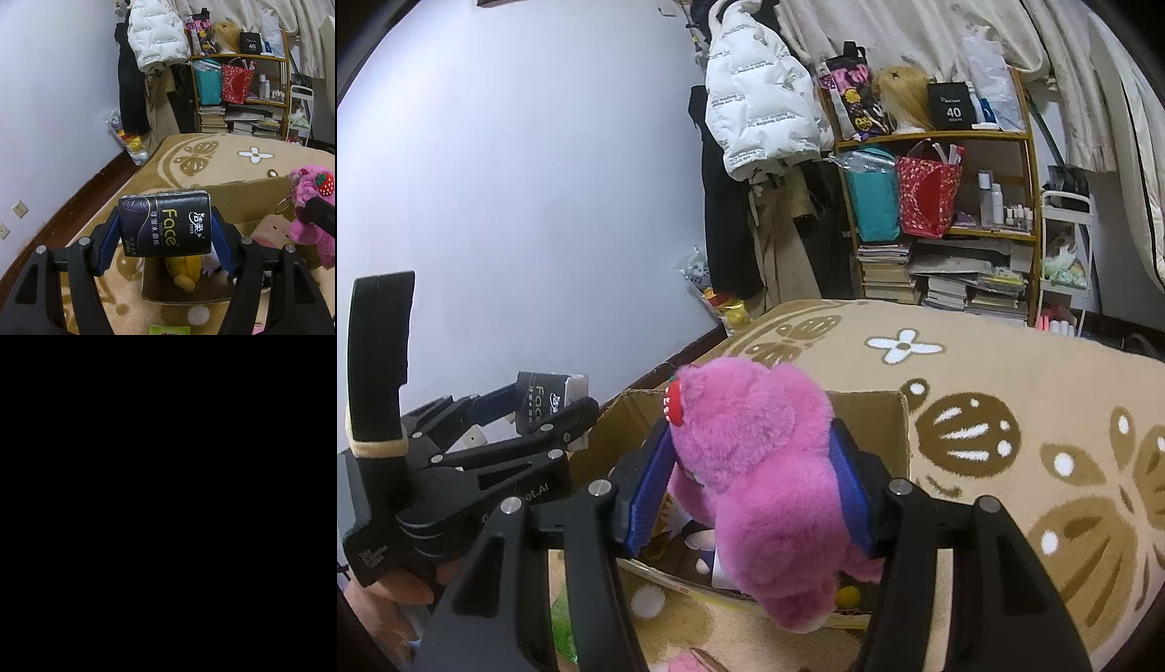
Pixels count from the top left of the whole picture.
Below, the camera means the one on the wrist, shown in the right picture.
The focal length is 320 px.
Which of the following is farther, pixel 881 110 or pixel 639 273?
pixel 639 273

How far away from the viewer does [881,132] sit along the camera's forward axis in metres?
0.83

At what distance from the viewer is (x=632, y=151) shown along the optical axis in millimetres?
1004

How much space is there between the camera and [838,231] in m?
1.17

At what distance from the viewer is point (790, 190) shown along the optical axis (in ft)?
3.47

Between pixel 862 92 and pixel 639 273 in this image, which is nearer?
pixel 862 92

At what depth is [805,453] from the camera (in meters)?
0.10

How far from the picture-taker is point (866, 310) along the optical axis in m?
0.54

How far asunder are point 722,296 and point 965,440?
3.495 ft

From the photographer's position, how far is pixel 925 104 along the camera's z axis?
0.69m

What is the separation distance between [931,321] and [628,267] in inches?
40.68

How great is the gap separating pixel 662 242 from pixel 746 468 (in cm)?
122.4

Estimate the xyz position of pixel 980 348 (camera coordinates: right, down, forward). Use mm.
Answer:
(315, 7, 356)

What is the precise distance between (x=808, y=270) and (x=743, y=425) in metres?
1.12

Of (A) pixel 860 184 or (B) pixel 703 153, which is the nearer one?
(A) pixel 860 184

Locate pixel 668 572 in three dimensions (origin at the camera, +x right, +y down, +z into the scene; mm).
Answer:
(-70, 194, 214)

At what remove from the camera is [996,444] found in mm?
230
